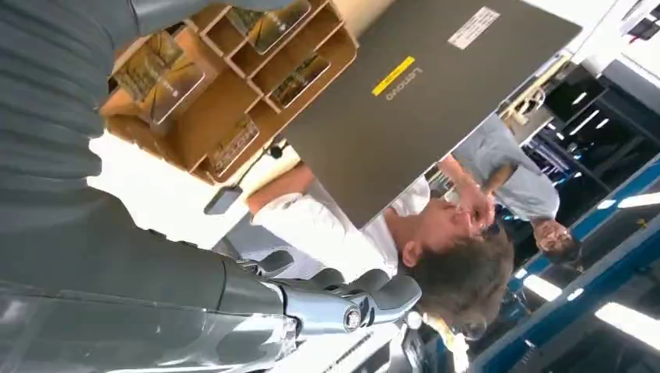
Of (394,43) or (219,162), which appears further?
(394,43)

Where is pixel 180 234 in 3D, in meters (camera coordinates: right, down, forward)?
(-0.295, 0.090, 0.662)

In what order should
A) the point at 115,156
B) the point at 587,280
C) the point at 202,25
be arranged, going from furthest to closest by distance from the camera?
the point at 587,280 > the point at 115,156 > the point at 202,25

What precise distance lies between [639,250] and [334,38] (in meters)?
4.47

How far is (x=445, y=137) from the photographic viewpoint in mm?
431

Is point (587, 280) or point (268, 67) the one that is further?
point (587, 280)

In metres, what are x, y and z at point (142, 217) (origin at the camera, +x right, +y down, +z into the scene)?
(-0.307, 0.046, 0.547)

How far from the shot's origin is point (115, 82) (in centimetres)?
27.1

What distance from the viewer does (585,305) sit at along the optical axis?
357.4 cm

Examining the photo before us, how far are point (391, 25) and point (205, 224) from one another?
0.52 m

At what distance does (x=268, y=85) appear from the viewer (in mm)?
318

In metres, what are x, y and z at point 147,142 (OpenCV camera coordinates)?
(-0.165, -0.042, 0.303)

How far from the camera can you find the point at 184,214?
24.36 inches

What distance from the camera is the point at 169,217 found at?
1.947 feet

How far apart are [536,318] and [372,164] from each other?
4.12m

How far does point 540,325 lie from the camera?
11.842 ft

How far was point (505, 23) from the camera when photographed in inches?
18.08

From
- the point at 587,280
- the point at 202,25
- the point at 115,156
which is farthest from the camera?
the point at 587,280

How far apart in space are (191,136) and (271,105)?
0.278ft

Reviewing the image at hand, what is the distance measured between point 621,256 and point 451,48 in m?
4.18

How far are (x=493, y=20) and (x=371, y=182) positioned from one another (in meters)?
0.29

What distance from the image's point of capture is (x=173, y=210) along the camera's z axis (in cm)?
58.6
